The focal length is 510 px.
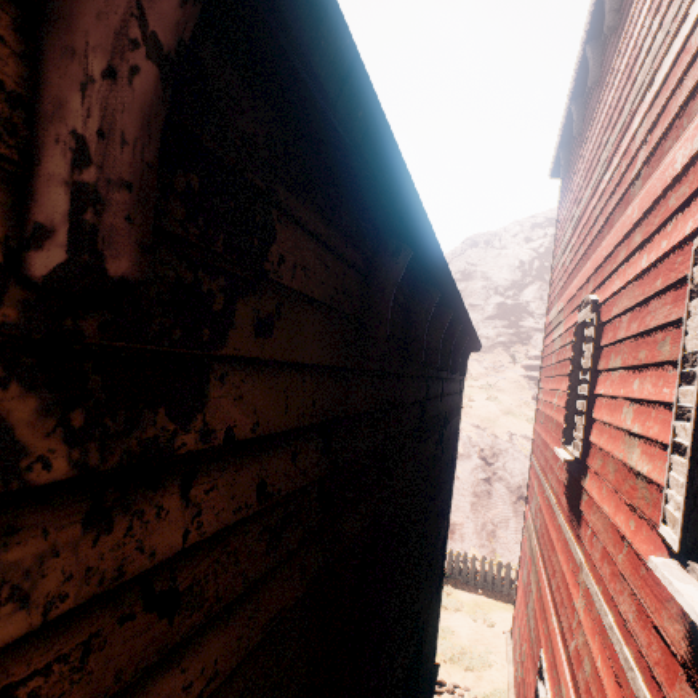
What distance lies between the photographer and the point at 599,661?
3511mm

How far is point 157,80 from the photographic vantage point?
0.74m

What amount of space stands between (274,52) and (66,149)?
52 centimetres

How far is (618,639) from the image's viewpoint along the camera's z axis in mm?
3108

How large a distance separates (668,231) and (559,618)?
13.6 ft

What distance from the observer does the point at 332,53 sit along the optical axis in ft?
3.37

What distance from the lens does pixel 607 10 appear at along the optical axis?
6.25 meters

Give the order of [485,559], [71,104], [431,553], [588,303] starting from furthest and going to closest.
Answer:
[485,559], [431,553], [588,303], [71,104]

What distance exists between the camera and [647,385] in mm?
3229

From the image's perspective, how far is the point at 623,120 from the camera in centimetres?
503

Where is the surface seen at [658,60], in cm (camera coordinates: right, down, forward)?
(215, -201, 396)

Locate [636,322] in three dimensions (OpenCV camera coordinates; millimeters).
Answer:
(1925, -161, 3684)

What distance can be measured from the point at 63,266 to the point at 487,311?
140 ft

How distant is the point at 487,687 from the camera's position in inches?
427

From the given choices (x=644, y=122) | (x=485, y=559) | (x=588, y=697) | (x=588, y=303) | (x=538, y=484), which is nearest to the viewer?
(x=588, y=697)

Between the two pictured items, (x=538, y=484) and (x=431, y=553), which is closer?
(x=431, y=553)

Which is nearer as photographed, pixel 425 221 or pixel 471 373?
pixel 425 221

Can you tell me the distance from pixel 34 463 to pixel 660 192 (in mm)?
3815

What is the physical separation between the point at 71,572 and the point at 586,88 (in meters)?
9.60

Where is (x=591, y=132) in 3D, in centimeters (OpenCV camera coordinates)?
(322, -289, 745)

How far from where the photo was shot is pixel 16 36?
0.64 metres

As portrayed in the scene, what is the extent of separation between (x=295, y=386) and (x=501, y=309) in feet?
137

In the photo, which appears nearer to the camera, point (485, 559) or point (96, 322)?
point (96, 322)
